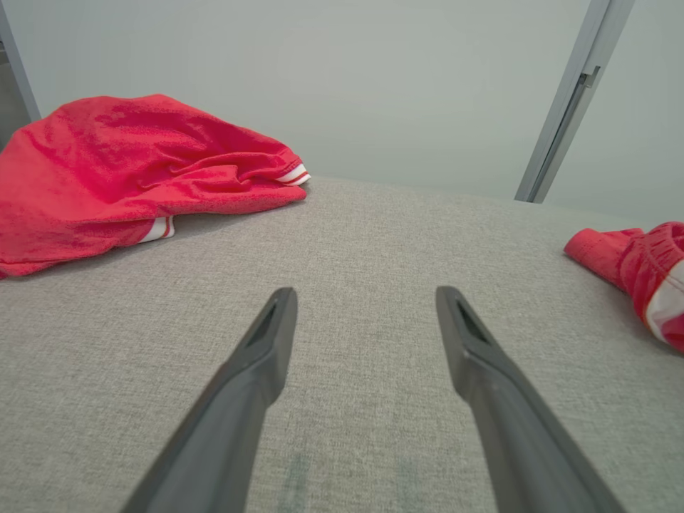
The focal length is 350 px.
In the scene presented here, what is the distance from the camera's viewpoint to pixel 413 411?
170mm

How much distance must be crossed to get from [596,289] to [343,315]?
0.658ft

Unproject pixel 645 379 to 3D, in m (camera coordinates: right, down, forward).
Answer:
(0.183, 0.074, 0.187)

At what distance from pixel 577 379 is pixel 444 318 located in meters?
0.15

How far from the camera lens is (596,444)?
157 millimetres

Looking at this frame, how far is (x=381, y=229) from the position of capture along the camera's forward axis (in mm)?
313

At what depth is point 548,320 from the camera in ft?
0.73

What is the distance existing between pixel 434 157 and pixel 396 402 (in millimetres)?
598

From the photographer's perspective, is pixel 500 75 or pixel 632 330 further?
pixel 500 75

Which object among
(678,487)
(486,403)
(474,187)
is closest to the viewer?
(486,403)

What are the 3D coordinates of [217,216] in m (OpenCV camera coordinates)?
(-0.106, -0.034, 0.316)

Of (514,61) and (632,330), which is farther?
(514,61)

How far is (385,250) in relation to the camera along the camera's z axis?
28.3cm

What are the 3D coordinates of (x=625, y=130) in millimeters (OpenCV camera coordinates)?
(528, -239, 606)

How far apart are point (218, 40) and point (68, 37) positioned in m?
0.27

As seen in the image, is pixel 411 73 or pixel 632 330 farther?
pixel 411 73

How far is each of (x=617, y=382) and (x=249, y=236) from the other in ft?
0.89

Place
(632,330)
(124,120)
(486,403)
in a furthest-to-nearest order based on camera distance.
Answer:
(124,120)
(632,330)
(486,403)

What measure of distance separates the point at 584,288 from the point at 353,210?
0.21 metres

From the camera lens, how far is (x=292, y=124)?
27.07 inches

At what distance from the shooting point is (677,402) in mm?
175

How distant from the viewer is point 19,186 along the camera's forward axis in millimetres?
251

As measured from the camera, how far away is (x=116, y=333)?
0.21 m
